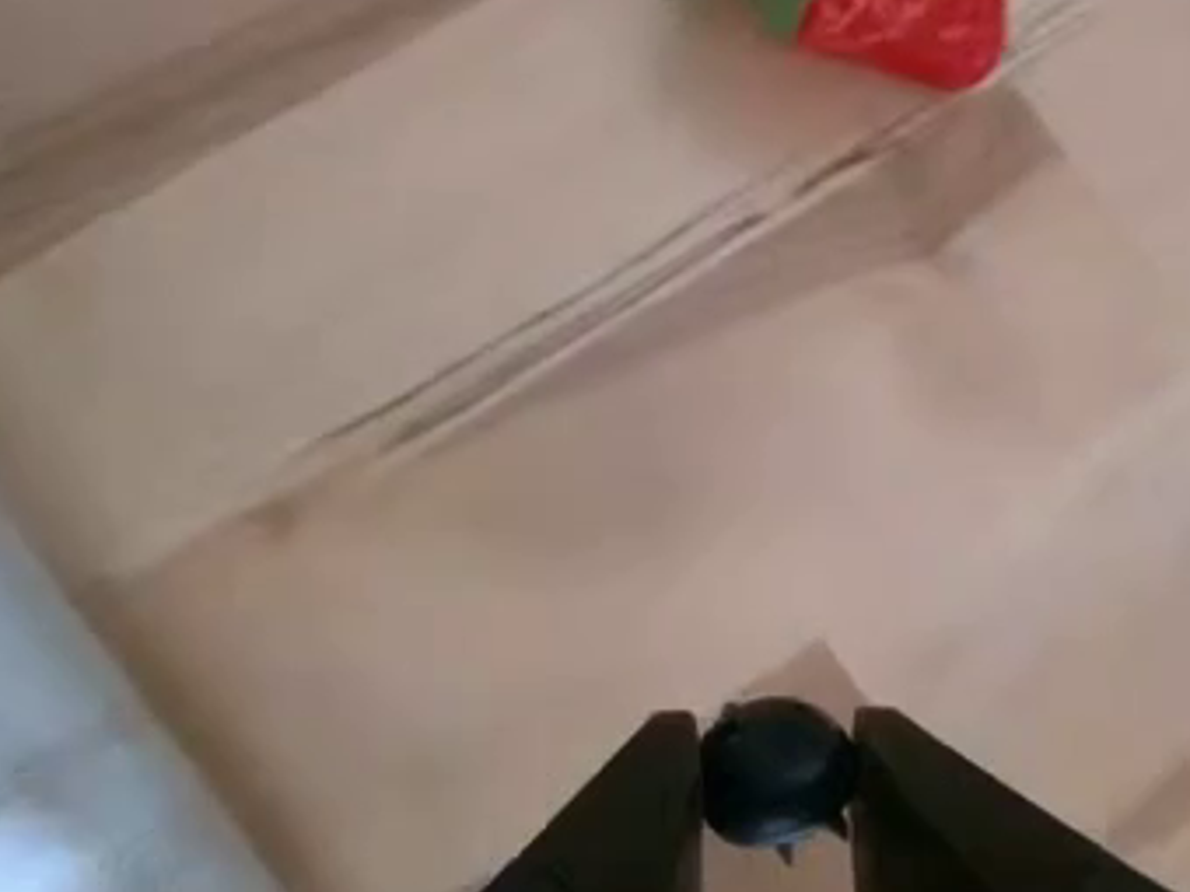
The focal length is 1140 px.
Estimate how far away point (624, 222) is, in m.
0.137
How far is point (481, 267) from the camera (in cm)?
13.5
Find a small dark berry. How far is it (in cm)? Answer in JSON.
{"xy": [771, 774], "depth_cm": 10.4}
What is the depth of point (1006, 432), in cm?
13.9
